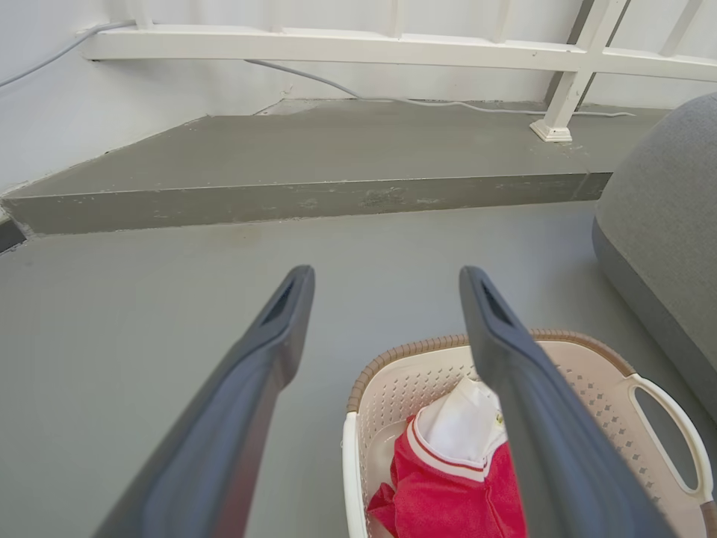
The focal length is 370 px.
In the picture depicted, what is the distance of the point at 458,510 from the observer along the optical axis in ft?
0.987

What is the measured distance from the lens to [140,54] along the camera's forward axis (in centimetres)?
51.5

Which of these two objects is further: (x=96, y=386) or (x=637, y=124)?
(x=637, y=124)

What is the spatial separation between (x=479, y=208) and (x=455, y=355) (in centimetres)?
41.6

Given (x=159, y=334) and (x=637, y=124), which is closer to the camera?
(x=159, y=334)

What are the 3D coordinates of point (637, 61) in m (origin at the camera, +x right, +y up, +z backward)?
(0.534, 0.398, -0.647)

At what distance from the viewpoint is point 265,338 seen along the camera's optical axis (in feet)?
0.266

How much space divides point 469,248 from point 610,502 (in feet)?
1.929

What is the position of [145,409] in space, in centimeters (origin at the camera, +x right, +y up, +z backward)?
(-23.6, -15.6, -41.3)

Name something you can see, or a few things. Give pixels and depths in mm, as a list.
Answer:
- white railing [345,48]: 557 mm
- step [300,202]: 605 mm

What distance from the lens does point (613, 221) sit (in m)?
0.492

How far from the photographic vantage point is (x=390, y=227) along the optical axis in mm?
631

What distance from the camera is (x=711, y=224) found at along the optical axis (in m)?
0.363

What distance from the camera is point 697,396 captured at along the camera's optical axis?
41.6 centimetres

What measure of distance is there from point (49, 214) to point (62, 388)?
276 mm

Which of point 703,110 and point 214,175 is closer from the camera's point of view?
point 703,110

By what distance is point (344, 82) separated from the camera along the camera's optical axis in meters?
0.769

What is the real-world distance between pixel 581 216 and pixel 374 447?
1.976 ft
